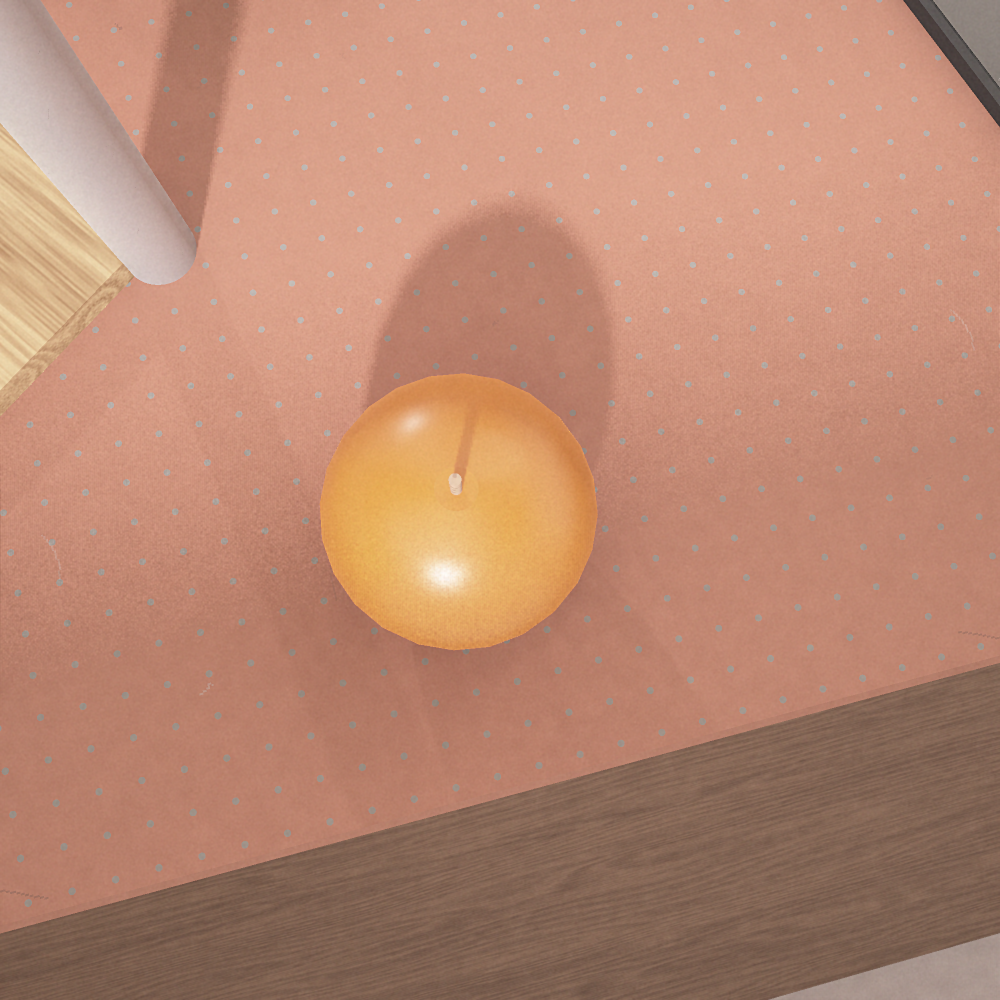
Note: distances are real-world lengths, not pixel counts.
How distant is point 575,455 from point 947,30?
6.84 inches

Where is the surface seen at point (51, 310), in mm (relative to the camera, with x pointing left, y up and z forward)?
(116, 49, 264)

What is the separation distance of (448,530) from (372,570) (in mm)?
19

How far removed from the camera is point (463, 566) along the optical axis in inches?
8.20

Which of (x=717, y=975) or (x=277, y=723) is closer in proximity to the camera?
(x=277, y=723)

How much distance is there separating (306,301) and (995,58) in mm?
202

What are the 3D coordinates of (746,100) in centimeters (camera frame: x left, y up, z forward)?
(-7.0, 11.3, 28.8)

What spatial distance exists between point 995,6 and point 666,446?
157 millimetres

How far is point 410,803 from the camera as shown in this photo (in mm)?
254

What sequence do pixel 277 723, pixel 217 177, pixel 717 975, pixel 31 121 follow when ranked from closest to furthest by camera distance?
pixel 31 121 → pixel 277 723 → pixel 217 177 → pixel 717 975

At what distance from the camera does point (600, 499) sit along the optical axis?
26.8 cm

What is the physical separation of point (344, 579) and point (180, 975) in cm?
87.5

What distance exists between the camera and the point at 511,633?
22.5cm

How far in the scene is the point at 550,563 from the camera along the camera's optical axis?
21.5cm

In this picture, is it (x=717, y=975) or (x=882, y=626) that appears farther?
(x=717, y=975)

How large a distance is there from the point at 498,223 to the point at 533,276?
0.018 meters

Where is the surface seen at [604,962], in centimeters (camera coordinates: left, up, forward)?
(-9.8, -43.2, 95.2)

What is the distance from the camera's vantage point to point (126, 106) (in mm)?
284

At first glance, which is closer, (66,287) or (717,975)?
(66,287)

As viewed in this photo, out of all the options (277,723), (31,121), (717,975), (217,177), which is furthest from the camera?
(717,975)

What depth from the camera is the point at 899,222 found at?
283mm

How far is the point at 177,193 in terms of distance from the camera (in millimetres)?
280

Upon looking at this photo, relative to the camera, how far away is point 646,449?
27.0 cm
